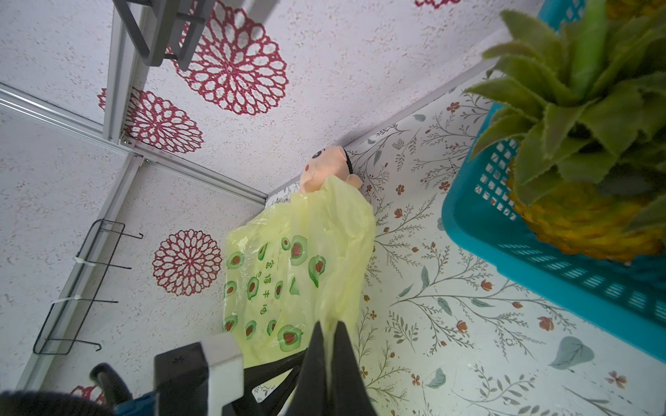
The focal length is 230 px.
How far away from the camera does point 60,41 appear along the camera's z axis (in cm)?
39.3

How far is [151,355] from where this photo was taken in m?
0.554

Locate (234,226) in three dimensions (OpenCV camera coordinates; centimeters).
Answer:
(-31.7, 6.9, 77.3)

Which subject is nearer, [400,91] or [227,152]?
[400,91]

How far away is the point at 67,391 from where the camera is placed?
1.500 feet

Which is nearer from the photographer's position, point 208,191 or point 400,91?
point 400,91

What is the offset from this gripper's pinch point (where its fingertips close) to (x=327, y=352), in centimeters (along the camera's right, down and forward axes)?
(-0.1, -0.4, -1.7)

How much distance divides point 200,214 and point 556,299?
779 millimetres

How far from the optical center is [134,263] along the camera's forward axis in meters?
0.574

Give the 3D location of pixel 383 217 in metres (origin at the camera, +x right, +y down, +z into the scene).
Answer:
(0.094, 0.022, 0.411)

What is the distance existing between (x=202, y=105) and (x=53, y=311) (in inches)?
18.75

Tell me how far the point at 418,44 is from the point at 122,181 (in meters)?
0.714

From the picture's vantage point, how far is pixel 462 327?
0.275 m

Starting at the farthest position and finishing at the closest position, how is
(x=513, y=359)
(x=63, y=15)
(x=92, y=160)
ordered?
(x=92, y=160), (x=63, y=15), (x=513, y=359)

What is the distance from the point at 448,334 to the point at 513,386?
0.068m

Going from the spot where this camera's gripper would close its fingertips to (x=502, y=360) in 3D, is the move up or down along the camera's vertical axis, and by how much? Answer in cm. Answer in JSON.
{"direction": "down", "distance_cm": 10.1}

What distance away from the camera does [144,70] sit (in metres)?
0.436

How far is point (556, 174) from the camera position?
0.429 ft

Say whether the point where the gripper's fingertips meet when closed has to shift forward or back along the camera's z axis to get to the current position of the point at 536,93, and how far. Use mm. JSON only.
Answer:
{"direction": "forward", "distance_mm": 27}

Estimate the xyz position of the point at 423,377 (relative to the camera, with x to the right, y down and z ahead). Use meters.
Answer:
(0.116, 0.201, 0.289)

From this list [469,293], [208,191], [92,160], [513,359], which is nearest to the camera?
[513,359]

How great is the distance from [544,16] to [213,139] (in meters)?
0.630

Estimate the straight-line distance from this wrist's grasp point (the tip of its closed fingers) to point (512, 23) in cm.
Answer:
16.8

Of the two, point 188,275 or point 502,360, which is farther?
point 188,275

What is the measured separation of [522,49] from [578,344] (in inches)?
9.87

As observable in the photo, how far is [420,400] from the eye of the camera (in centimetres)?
28.3

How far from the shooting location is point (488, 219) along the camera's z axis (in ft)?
0.774
